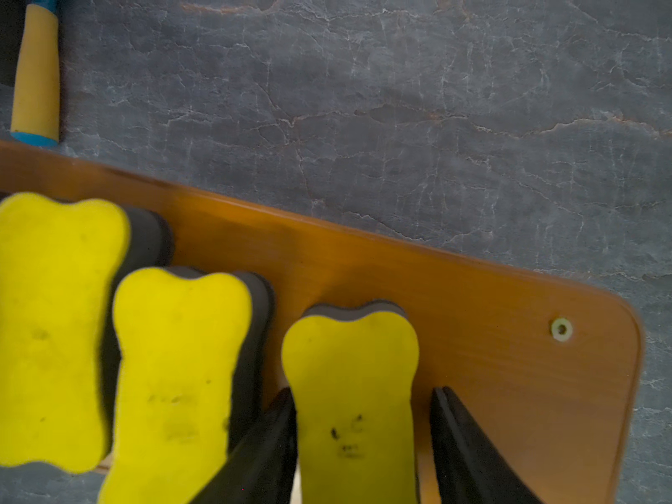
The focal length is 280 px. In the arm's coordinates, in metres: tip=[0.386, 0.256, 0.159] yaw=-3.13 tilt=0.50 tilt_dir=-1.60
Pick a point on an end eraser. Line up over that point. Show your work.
End eraser: pixel (353, 393)
Going straight down, the gripper lands at: (364, 406)
Error right in the picture ≈ -0.004 m
Error up in the picture ≈ 0.012 m
Picture right, in the arm's axes = (cos(yaw), sin(yaw)) = (cos(-3.13), sin(-3.13)) = (-1.000, -0.012)
Picture up, in the arm's axes = (-sin(yaw), cos(yaw)) = (0.012, -1.000)
Move = error right × picture right + error up × picture up = -0.004 × (-1.000, -0.012) + 0.012 × (0.012, -1.000) = (0.004, -0.012) m
Goal = tip + move = (0.386, 0.256) + (0.004, -0.012) = (0.390, 0.244) m
Distance to move = √(0.004² + (-0.012)²) = 0.013 m
Lined up already (within 0.02 m)? 0.013 < 0.02, so yes
